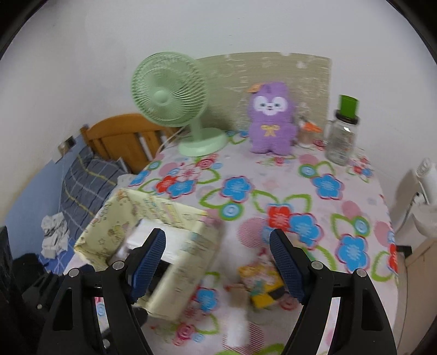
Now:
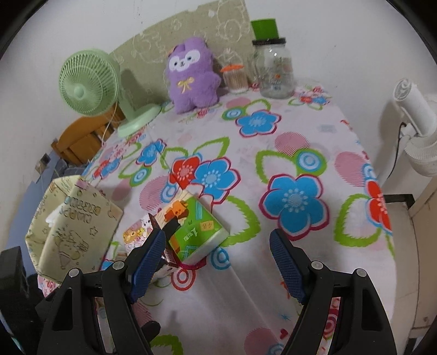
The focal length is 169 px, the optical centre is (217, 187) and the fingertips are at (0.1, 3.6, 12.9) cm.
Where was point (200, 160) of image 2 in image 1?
[290, 210]
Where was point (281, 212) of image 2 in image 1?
[347, 259]
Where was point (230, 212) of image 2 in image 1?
[319, 256]
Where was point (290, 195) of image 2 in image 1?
[351, 248]
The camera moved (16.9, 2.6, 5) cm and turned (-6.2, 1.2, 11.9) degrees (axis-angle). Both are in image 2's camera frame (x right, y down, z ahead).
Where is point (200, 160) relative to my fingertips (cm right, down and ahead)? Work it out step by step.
Same point in image 1: (290, 210)
Lens distortion: too large to triangulate
Depth ~ 26.1 cm
Right of the camera = (x - centre x) * depth / focal length = (200 - 217) * 26.1 / 169 = -2.6 cm
Down from the camera = (y - centre y) * depth / focal length = (160 - 187) * 26.1 / 169 = -4.2 cm
Offset = (right, down, depth) - fingertips = (-2.6, -4.2, 26.1) - (0.1, 3.6, 12.9) = (-2.7, -7.8, 13.2) cm
If I closed now, would that point be between the fingertips? no
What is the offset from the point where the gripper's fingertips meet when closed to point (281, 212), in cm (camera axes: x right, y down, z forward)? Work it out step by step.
Same point in image 1: (347, 259)
Lens distortion: too large to triangulate
Depth ~ 17.0 cm
Right of the camera ~ 6.9 cm
Down from the camera ~ 2.7 cm
Offset = (right, down, depth) - fingertips = (6.9, 2.7, 17.0) - (0.1, 3.6, 12.9) = (6.8, -0.9, 4.1) cm
If I closed now, would that point be between the fingertips? no
